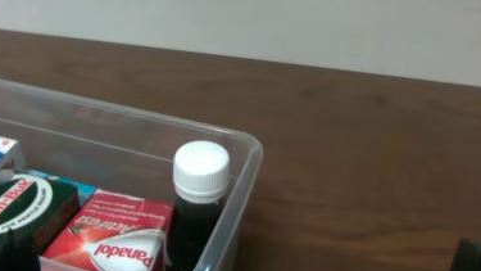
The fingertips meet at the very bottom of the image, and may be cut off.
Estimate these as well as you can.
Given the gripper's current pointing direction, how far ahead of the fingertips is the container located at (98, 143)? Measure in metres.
0.201 m ahead.

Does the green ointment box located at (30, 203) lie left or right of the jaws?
Left, that's it.

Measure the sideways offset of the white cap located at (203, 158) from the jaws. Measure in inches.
Estimate: 0.8 in to the left.

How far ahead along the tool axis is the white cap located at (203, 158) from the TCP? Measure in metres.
The white cap located at (203, 158): 0.115 m.

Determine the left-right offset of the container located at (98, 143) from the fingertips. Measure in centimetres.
Looks like 11.0 cm to the left.

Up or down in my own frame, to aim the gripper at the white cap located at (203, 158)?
In the gripper frame, pointing straight at the white cap located at (203, 158) requires the gripper to move down.

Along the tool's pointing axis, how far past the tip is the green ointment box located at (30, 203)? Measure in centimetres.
14.2 cm forward.

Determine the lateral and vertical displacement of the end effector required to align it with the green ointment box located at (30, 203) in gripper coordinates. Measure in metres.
It's 0.136 m to the left and 0.087 m down.

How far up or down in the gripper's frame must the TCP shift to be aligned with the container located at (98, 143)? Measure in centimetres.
For the arm to point straight at the container located at (98, 143), its up/down shift in the end effector's frame is 7.5 cm down.

